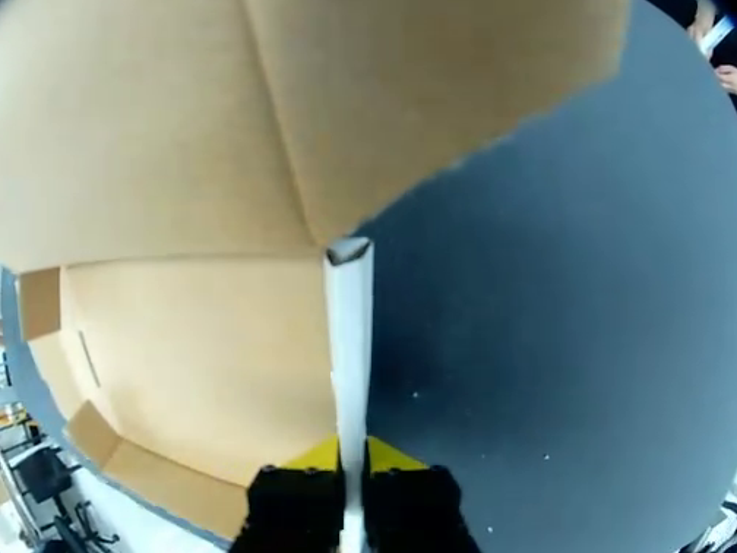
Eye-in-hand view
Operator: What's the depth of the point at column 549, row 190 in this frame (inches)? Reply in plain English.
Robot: The range from the camera to the point at column 549, row 190 is 5.6 inches.
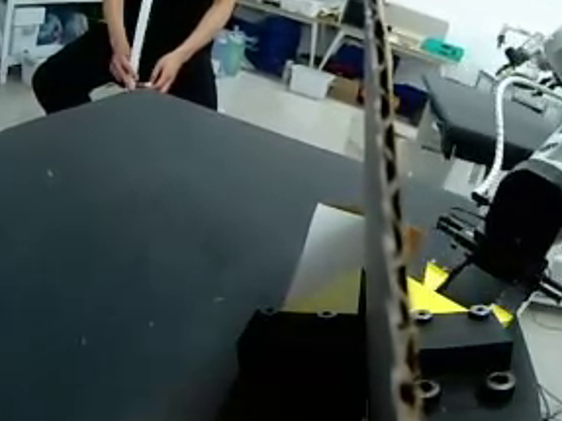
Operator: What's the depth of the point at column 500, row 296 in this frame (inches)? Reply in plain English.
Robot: The range from the camera to the point at column 500, row 296 is 11.7 inches.
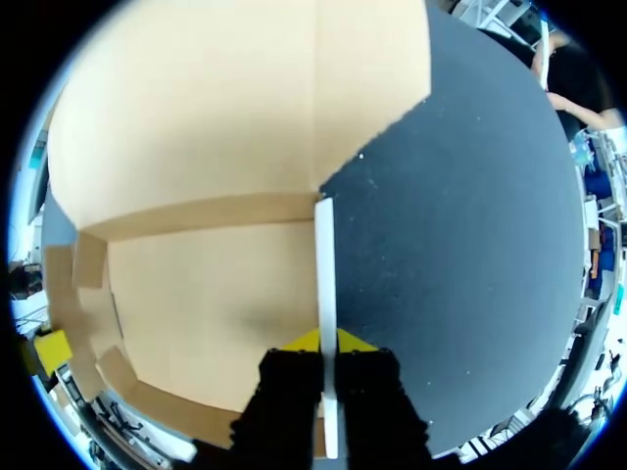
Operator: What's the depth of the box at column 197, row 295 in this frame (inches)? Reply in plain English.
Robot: The range from the camera to the box at column 197, row 295 is 4.1 inches.
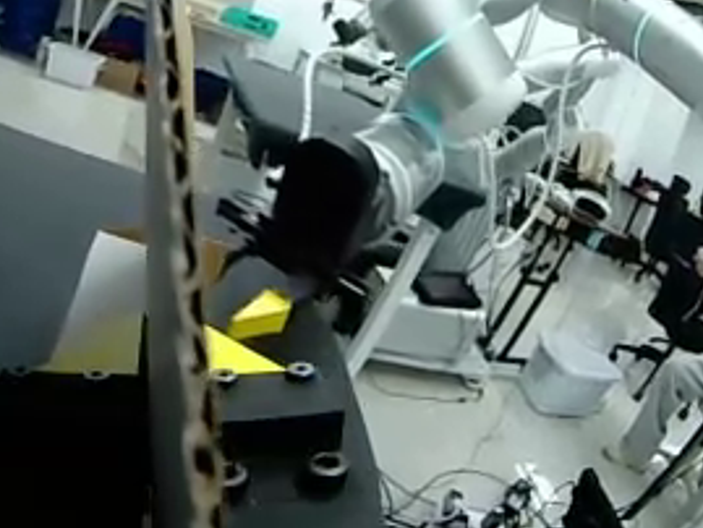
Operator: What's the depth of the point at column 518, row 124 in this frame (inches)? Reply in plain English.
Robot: The range from the camera to the point at column 518, row 124 is 86.3 inches.
